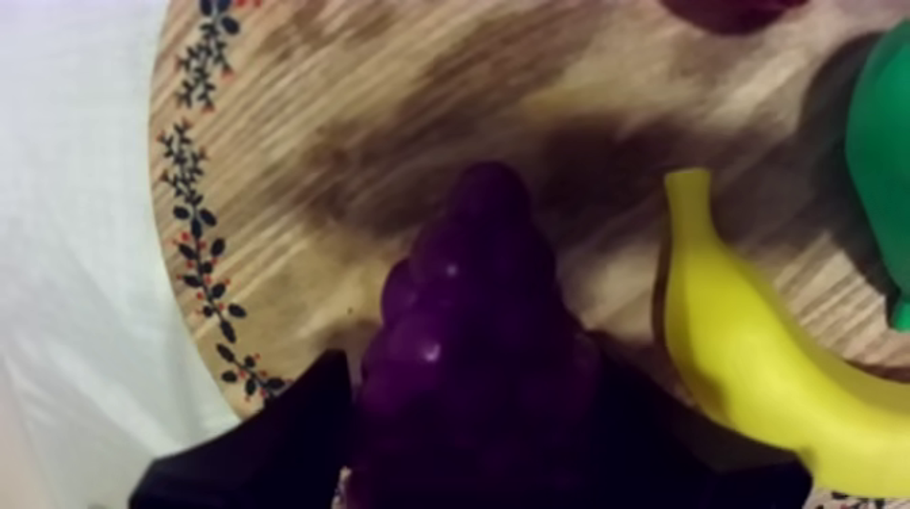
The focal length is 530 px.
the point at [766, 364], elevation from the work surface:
3.8 cm.
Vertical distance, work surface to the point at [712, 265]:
2.3 cm.
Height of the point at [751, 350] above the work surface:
3.6 cm.
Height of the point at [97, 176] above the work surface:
0.0 cm.
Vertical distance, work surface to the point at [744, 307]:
3.0 cm.
